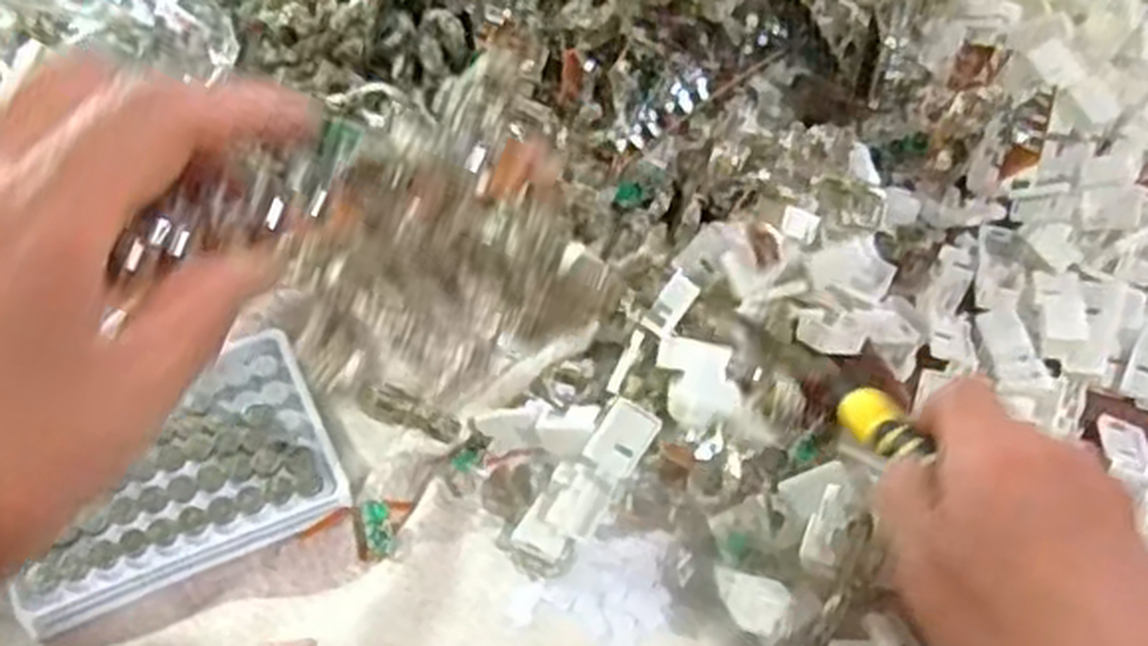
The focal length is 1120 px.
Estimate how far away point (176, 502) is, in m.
0.443
